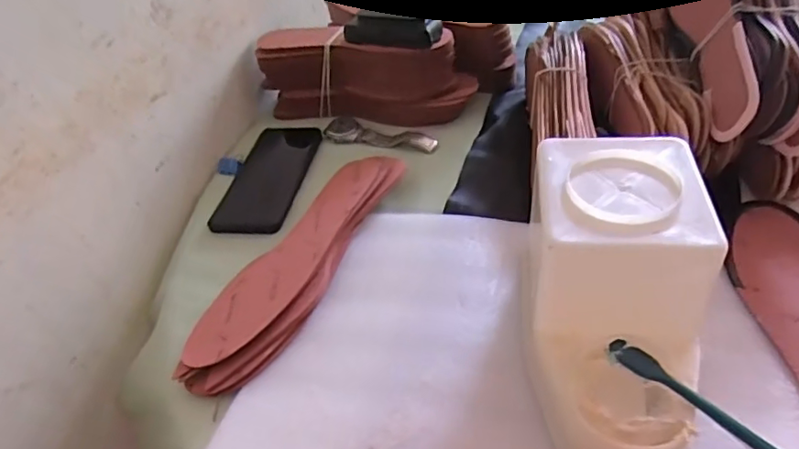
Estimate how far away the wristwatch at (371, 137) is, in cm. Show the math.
Endpoints: (325, 128), (438, 141)
Real span ≈ 12.8 cm
Apparent span = √((438 - 325)² + (141 - 128)²) = 114 px
Focal length ≈ 570 px
Distance from the camera = focal length × real span / apparent span = 570 × 12.8 / 114 = 64.0 cm
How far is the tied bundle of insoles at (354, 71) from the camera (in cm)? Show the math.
Endpoints: (262, 73), (476, 79)
Real span ≈ 24.6 cm
Apparent span = √((476 - 262)² + (79 - 73)²) = 214 px
Distance from the camera = focal length × real span / apparent span = 570 × 24.6 / 214 = 65.5 cm
